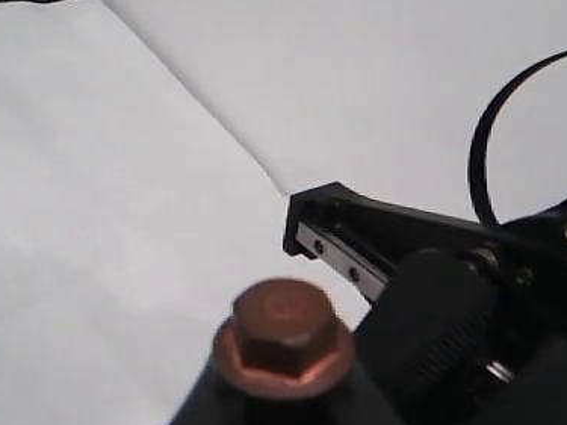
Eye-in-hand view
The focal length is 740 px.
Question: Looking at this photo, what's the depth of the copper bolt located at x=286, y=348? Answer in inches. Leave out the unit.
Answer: 3.7

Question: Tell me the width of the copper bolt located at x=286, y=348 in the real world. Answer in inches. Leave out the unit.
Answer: 0.7

